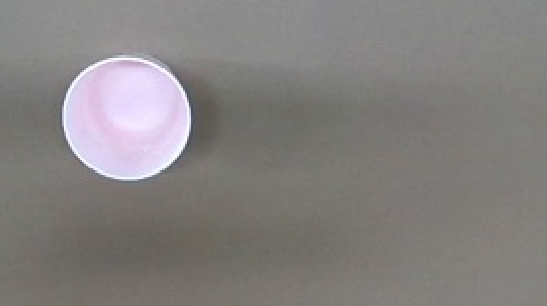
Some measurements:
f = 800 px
How wide is the pink cup, for grasping purposes?
a: 5.2 centimeters b: 20.1 centimeters c: 8.2 centimeters d: 12.9 centimeters
=> c: 8.2 centimeters
What's the depth to the pink cup?
a: 54.9 centimeters b: 107.1 centimeters
=> a: 54.9 centimeters
